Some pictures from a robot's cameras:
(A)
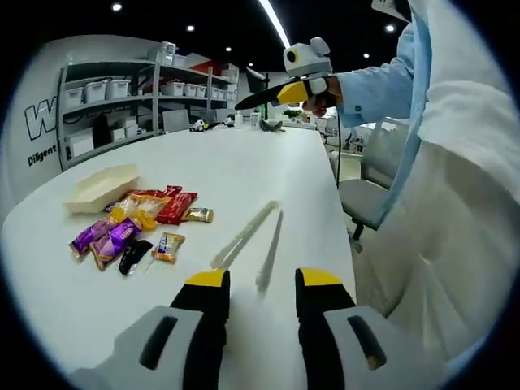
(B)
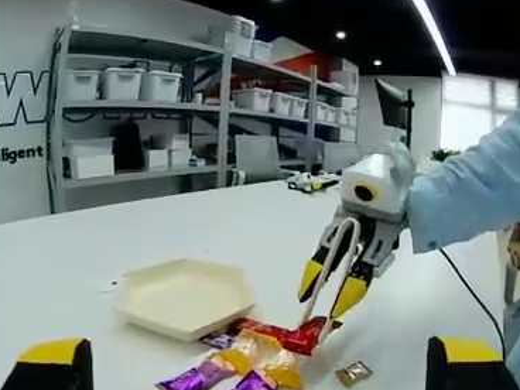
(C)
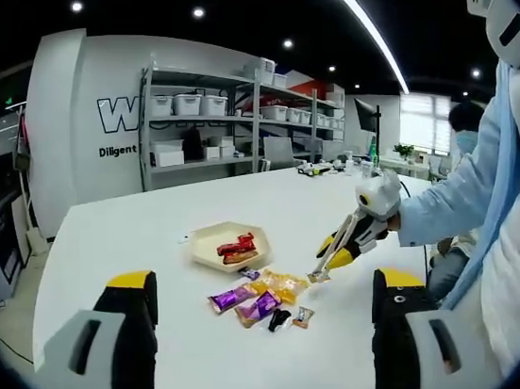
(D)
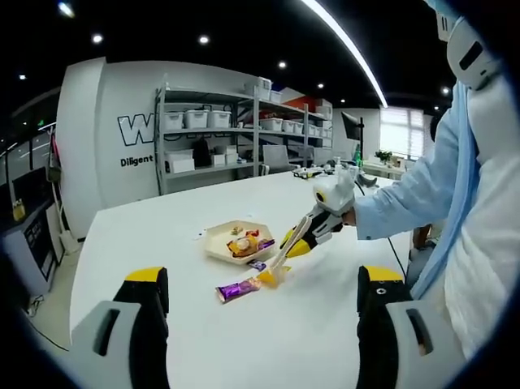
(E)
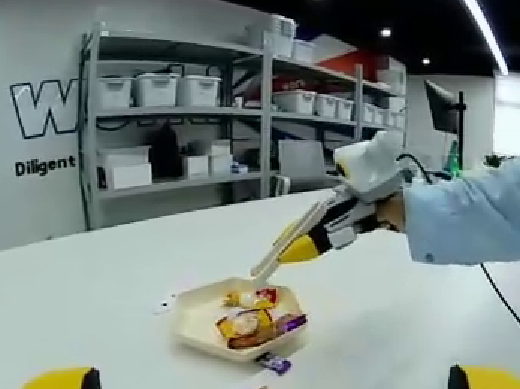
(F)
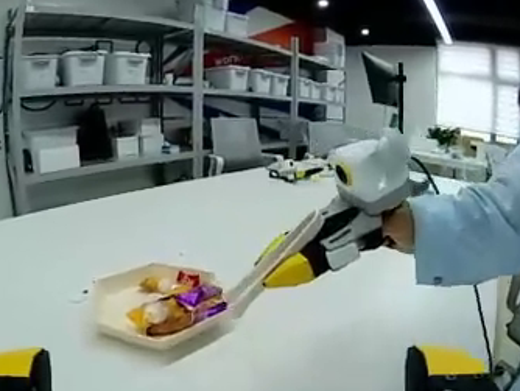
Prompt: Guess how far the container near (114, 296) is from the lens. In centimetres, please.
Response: approximately 48 cm

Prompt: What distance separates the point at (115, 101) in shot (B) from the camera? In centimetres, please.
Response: approximately 192 cm

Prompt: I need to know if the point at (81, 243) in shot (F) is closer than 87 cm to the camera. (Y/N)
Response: Y

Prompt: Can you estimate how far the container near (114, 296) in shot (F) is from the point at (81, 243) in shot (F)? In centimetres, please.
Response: approximately 28 cm

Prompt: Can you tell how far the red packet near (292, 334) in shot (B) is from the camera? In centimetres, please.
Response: approximately 35 cm

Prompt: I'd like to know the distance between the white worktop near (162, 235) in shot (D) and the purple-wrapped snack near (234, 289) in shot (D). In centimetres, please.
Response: approximately 37 cm

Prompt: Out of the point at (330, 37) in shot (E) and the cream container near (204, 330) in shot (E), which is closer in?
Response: the cream container near (204, 330) in shot (E)

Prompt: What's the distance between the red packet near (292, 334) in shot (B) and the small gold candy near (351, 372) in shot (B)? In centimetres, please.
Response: approximately 9 cm

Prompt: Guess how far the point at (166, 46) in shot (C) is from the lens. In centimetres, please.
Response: approximately 208 cm

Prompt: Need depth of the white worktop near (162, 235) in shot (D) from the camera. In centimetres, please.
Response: approximately 52 cm

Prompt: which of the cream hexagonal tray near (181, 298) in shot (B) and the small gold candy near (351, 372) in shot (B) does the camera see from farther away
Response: the cream hexagonal tray

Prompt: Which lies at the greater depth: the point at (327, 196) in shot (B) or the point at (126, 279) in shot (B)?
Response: the point at (327, 196) in shot (B)

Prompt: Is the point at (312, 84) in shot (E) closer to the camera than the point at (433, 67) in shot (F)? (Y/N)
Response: Y

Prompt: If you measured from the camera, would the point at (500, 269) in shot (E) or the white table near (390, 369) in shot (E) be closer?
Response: the white table near (390, 369) in shot (E)

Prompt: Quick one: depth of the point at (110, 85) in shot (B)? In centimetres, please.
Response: approximately 190 cm

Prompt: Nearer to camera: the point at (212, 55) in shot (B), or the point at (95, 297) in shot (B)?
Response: the point at (95, 297) in shot (B)

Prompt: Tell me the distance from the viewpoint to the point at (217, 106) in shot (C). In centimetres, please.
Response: approximately 225 cm

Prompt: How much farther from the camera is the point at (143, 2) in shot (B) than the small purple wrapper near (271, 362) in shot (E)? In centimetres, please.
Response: 212 cm

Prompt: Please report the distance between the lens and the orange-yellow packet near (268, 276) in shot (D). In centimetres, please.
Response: approximately 35 cm

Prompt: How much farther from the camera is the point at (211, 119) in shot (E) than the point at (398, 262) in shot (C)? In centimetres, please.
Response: 267 cm

